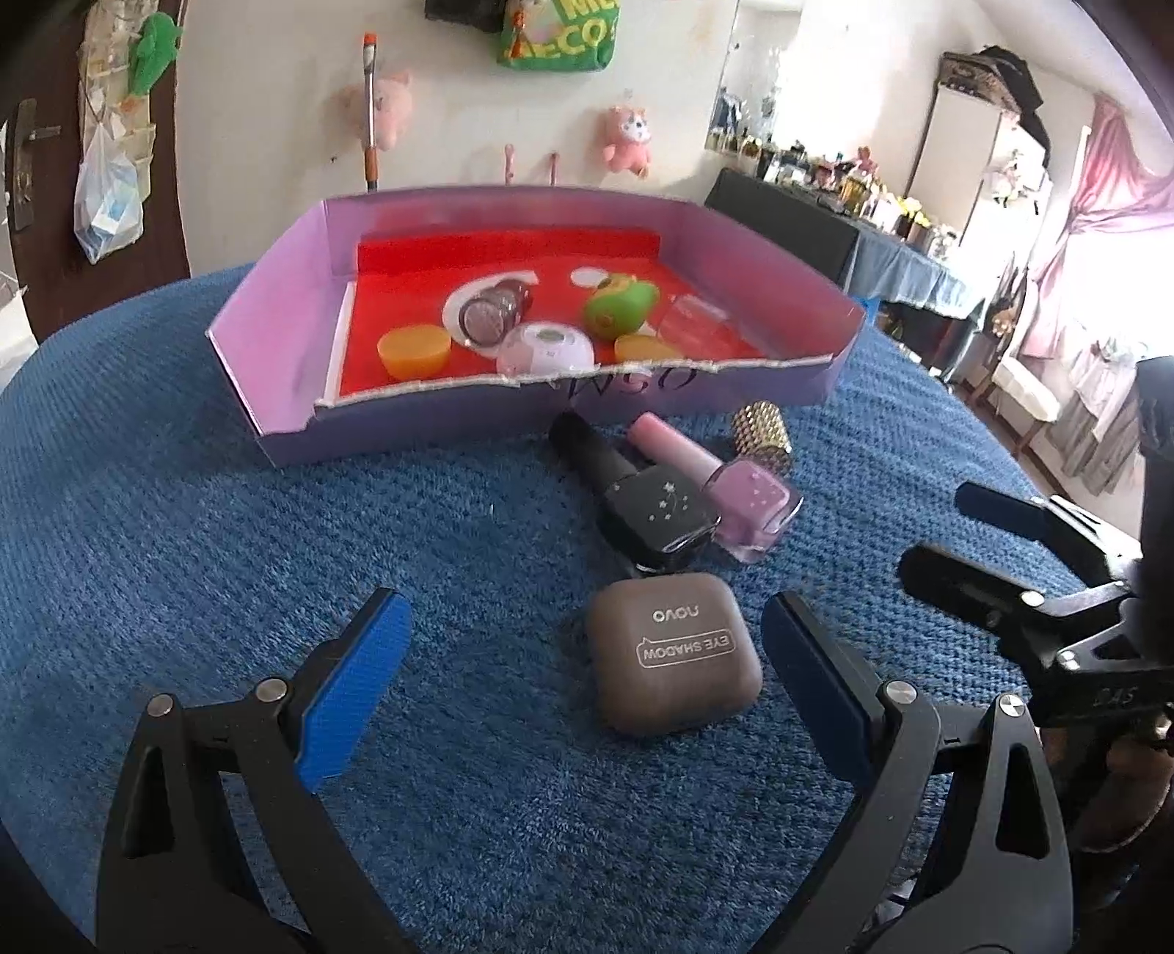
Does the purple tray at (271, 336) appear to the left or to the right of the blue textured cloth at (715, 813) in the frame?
Left.

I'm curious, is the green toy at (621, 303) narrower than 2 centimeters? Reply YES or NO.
NO.

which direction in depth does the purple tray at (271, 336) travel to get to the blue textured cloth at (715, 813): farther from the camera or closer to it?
Closer.

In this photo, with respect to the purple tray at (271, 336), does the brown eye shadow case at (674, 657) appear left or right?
Right.

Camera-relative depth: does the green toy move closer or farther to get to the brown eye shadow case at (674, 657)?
Closer.

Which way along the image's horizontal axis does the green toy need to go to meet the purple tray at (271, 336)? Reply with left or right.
Left.

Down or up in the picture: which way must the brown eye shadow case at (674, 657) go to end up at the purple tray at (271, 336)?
Up.

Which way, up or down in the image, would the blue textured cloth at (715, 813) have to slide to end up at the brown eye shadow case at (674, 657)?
Up.

